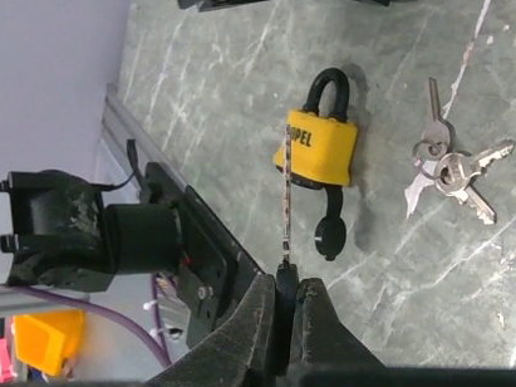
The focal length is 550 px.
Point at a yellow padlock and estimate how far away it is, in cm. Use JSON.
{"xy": [323, 135], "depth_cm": 29.5}
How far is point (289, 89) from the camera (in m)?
0.36
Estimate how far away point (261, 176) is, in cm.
39.4
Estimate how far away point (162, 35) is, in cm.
54.7
